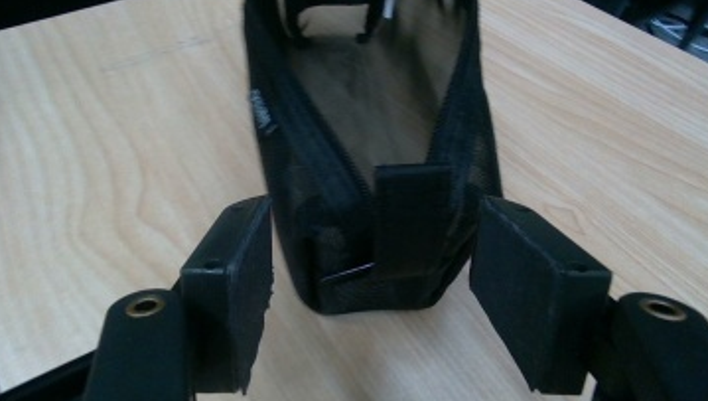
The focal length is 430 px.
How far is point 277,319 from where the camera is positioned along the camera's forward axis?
0.537ft

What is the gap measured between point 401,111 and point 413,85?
0.02 m

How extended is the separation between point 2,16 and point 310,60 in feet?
0.80

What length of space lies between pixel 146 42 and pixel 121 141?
0.10 metres

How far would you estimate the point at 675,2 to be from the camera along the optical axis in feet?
4.72

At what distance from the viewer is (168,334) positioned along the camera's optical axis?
0.195 ft

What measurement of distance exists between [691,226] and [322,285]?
0.603 feet

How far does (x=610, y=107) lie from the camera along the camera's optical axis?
26.5 centimetres

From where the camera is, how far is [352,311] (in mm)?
163

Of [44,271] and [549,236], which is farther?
[44,271]

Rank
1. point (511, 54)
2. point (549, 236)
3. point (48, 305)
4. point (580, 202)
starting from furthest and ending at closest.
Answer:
point (511, 54) → point (580, 202) → point (48, 305) → point (549, 236)

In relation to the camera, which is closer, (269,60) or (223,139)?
(269,60)

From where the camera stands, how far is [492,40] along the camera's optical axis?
0.998ft

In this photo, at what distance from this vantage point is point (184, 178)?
20.5 cm

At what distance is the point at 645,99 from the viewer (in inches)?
10.72

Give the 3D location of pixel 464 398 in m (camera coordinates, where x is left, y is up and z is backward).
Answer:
(-0.039, -0.069, -0.151)

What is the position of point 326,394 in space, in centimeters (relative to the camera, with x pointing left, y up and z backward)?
(1.0, -6.8, -14.8)
